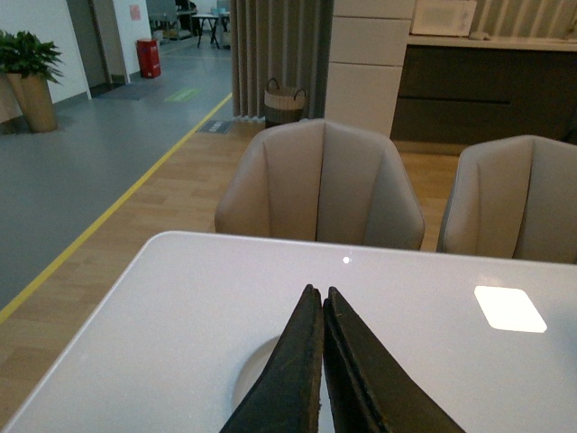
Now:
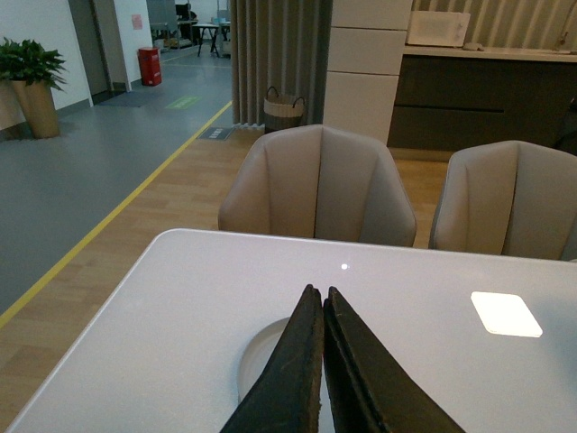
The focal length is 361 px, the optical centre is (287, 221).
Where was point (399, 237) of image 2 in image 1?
[406, 239]
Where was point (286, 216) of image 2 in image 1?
[286, 215]
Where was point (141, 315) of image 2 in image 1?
[131, 327]
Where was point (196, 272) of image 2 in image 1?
[191, 279]
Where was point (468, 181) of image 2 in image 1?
[479, 179]
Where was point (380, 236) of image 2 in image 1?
[386, 237]
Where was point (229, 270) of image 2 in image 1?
[226, 276]
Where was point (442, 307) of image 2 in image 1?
[453, 317]
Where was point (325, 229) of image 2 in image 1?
[327, 229]
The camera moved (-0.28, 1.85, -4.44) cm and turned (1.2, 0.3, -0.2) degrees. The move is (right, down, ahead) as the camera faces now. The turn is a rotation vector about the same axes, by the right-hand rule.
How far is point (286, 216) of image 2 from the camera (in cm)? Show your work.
Match in image 1: (286, 215)
Lens distortion: small
Corrected for the turn = (286, 215) rotated by (-1.2, -0.3, 0.2) degrees = (284, 223)
Parallax in y = 223 − 216 = 7 px, too small to triangulate
Estimated depth ≈ 96.3 cm
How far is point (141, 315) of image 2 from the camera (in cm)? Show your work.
Match in image 1: (131, 327)
Lens distortion: small
Corrected for the turn = (131, 327) rotated by (-1.2, -0.3, 0.2) degrees = (127, 335)
Parallax in y = 335 − 315 = 20 px
Pixels from centre = 335 − 221 = 114 px
Depth = (focal length × move down − pixels from centre × move ahead) / parallax = (361 × 1.85 − 114 × (-4.44)) / 20 = (667.85 − (-506.16)) / 20 = 1174.01 / 20 = 58.7 cm
